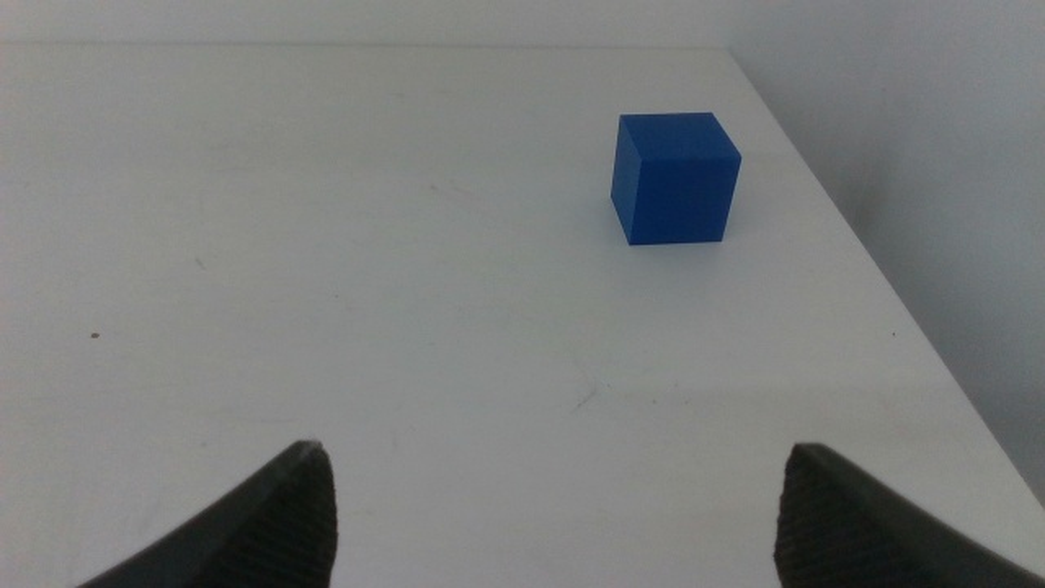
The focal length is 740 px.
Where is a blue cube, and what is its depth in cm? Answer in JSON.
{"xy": [673, 177], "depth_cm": 35.8}
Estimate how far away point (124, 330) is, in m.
0.327
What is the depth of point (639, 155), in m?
0.355
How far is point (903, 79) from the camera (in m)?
0.585
